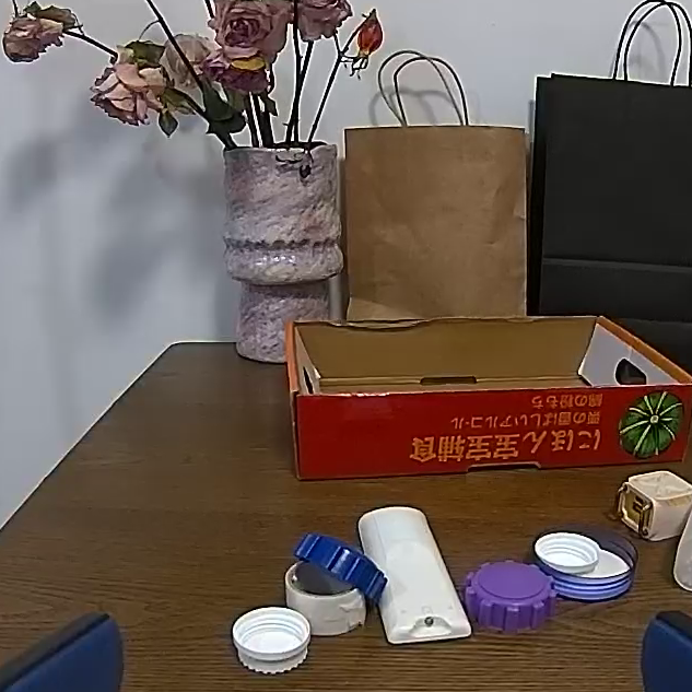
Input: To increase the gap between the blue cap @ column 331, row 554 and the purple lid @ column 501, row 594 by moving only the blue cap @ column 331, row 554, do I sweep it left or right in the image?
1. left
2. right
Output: 1. left
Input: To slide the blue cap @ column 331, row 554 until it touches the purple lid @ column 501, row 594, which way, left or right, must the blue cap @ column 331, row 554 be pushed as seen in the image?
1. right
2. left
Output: 1. right
